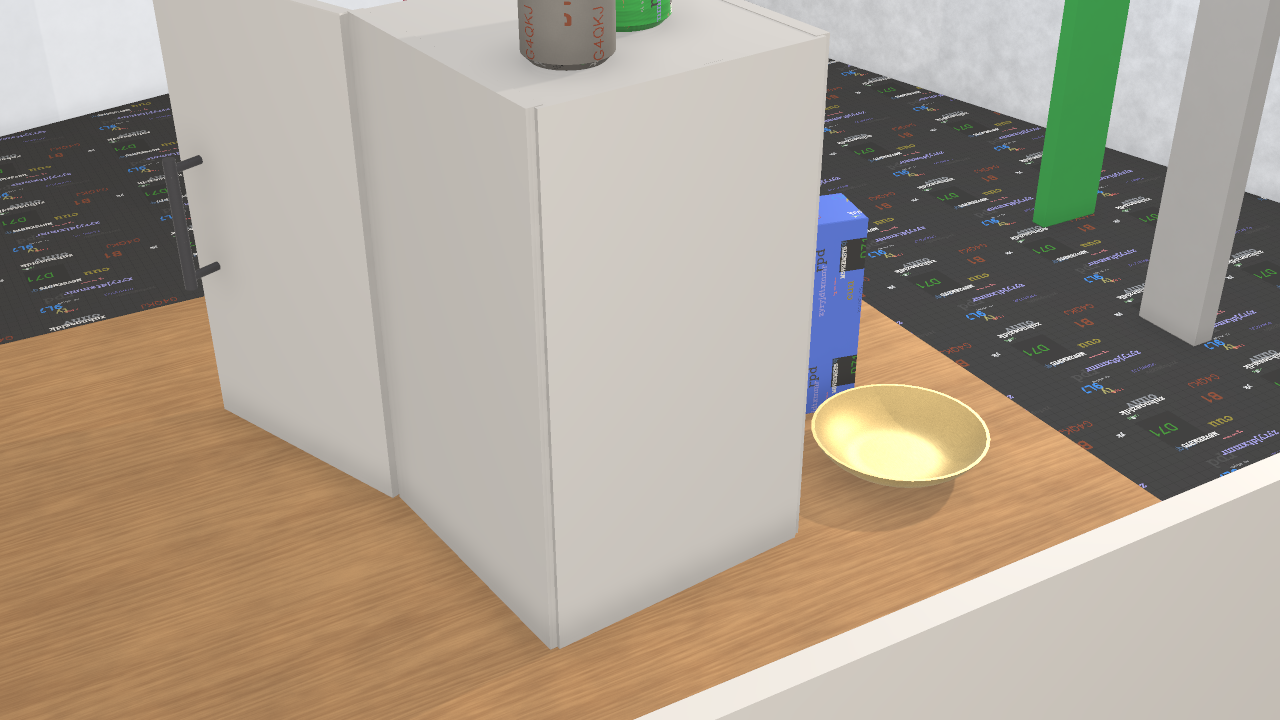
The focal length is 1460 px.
Can you tell if point [94, 343] is more than 3 metres away from the camera? Yes or no? No.
What depth would a depth sensor at the camera report for point [494, 495], in m? 1.10 metres.
Guess how far point [162, 300] is from the lens. [m] 3.31 metres.
At what distance from the camera does the bowl located at [900, 434] appear, in m? 1.35 metres.
